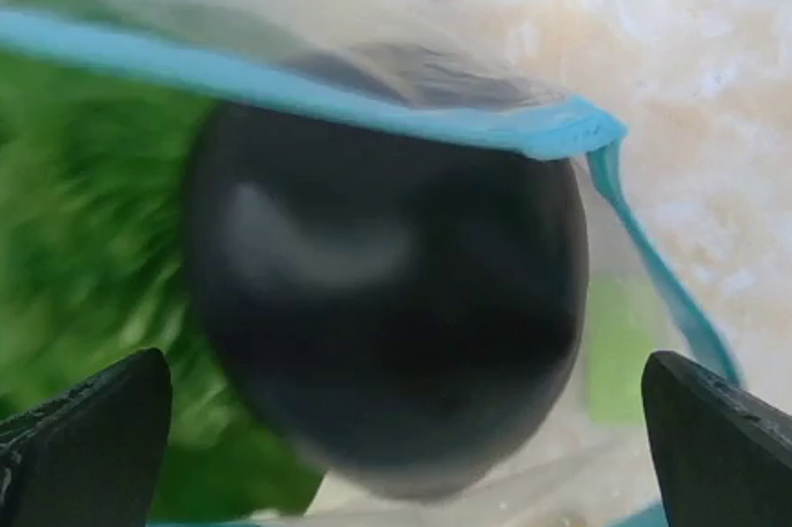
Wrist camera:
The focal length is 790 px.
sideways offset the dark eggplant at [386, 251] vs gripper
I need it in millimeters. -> 3 to the left
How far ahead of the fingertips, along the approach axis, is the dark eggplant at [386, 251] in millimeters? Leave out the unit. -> 9
